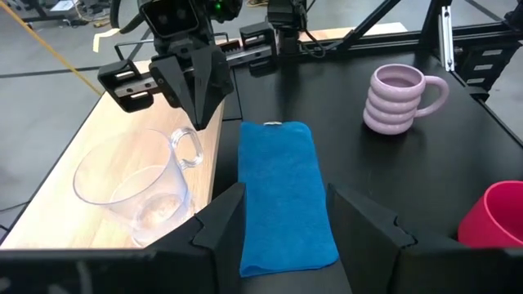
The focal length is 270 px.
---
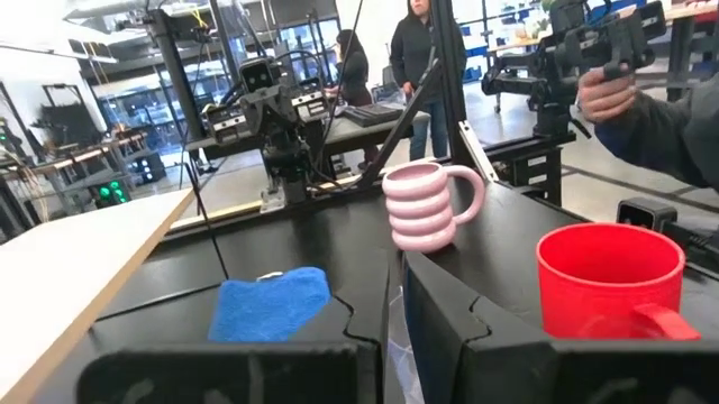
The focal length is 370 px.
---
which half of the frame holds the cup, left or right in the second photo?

Right.

